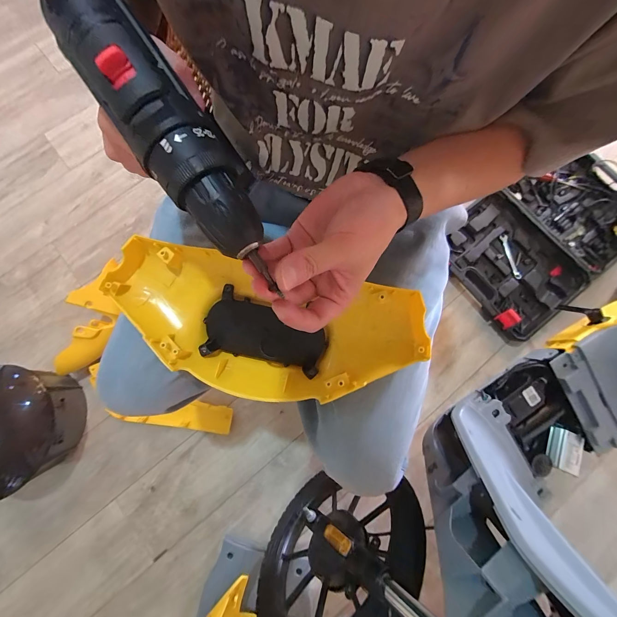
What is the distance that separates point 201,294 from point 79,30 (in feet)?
0.807

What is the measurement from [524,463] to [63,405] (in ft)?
3.528

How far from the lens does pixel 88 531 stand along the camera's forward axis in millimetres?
727

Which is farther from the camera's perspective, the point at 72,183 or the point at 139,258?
the point at 72,183

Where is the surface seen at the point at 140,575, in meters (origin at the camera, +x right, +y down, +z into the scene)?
(-0.436, 0.692, 0.712)

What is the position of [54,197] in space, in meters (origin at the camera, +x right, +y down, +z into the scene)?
(-0.886, -0.389, 0.958)

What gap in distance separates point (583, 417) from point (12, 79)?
212.2 cm

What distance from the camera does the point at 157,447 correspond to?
785 mm

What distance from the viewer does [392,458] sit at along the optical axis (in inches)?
12.45

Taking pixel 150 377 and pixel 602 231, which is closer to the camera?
pixel 150 377

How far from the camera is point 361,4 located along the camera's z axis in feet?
0.584

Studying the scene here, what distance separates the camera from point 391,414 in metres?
0.319

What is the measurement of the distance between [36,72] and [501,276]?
6.227 feet

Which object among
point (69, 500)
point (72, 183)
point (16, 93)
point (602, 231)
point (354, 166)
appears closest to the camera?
point (354, 166)

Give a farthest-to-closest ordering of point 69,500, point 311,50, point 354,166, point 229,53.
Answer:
1. point 69,500
2. point 354,166
3. point 229,53
4. point 311,50

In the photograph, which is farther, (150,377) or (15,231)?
(15,231)

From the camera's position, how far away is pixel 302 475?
75.5cm

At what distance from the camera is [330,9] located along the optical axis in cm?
18.7

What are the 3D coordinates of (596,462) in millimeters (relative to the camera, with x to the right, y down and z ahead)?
(789, 422, 751)

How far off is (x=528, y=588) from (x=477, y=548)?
3.58 inches

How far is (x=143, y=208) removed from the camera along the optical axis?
3.069ft

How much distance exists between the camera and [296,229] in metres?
0.239

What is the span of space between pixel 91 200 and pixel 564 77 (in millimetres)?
1223
